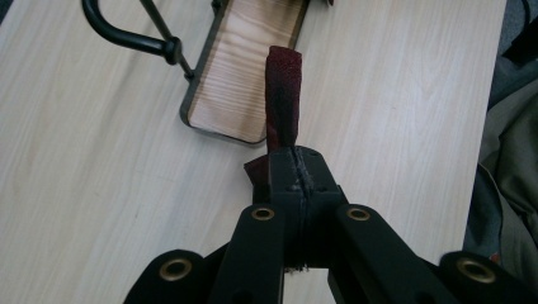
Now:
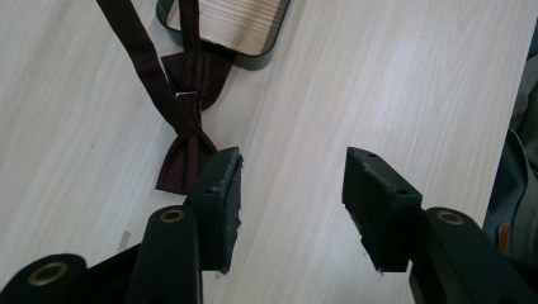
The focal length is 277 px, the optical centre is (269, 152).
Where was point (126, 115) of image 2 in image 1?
[160, 191]
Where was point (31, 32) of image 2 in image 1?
[90, 131]
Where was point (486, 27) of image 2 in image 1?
[447, 95]
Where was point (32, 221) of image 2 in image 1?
[94, 277]
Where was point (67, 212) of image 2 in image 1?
[119, 269]
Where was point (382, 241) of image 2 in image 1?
on the gripper
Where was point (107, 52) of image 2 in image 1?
[144, 142]
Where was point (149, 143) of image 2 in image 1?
[178, 212]
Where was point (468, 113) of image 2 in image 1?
[438, 169]
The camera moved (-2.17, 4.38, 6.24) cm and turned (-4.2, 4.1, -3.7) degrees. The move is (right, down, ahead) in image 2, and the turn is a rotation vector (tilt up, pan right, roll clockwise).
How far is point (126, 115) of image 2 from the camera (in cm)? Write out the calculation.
Match in image 1: (160, 191)
Lens distortion: small
Without the rotation = (160, 191) rotated by (4.2, -4.1, 3.7) degrees = (136, 163)
Disparity in y = 163 - 115 = 48 px
Pixels from centre = 163 - 152 = 11 px
Depth = (focal length · move down - pixels from centre · move ahead) / disparity = (277 · 4.38 - 11 · 6.24) / 48 = (1213.26 - 68.64) / 48 = 1144.62 / 48 = 23.8 cm
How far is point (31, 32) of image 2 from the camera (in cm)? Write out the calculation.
Match in image 1: (90, 131)
Lens distortion: small
Without the rotation = (90, 131) rotated by (4.2, -4.1, 3.7) degrees = (61, 96)
Disparity in y = 96 - 32 = 64 px
Pixels from centre = 96 - 152 = -56 px
Depth = (focal length · move down - pixels from centre · move ahead) / disparity = (277 · 4.38 - (-56) · 6.24) / 64 = (1213.26 - (-349.44)) / 64 = 1562.7 / 64 = 24.4 cm
